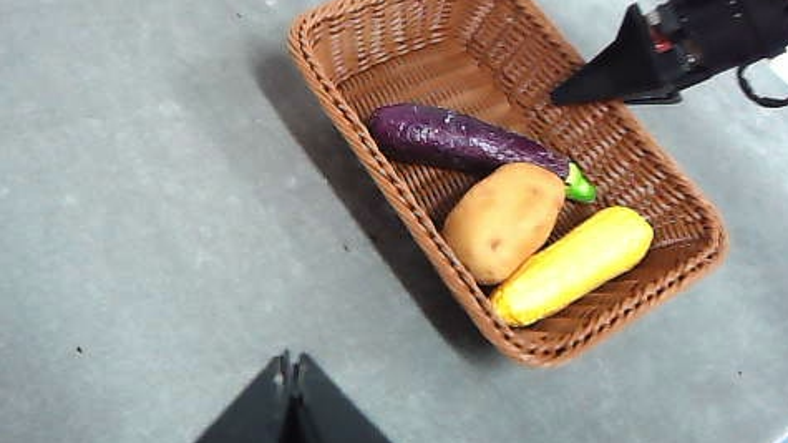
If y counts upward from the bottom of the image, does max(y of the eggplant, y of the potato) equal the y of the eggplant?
yes
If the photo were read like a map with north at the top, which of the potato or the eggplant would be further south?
the potato
